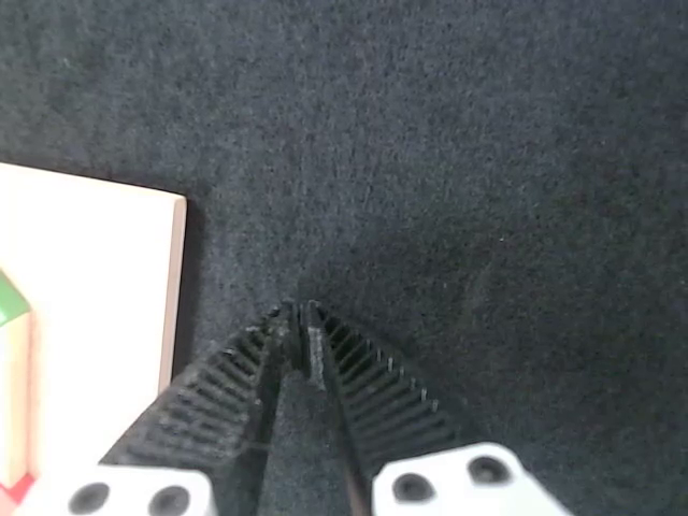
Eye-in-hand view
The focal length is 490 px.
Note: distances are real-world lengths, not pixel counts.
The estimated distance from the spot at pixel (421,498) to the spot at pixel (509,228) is 6.7 centimetres.
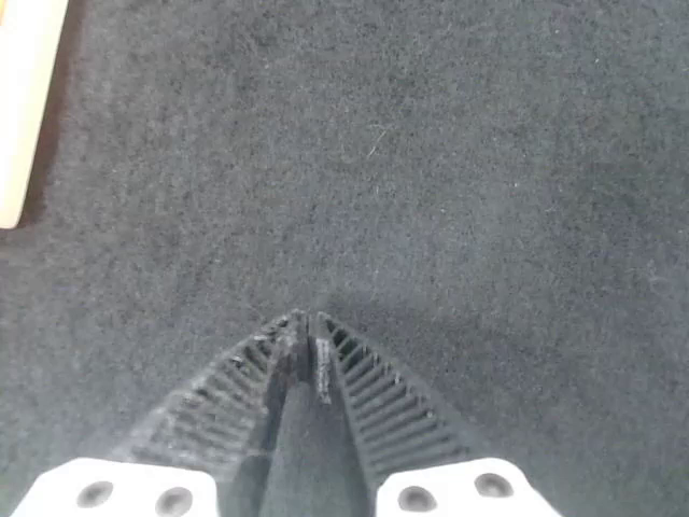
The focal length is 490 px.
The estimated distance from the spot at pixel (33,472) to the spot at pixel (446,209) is 13.5 centimetres.
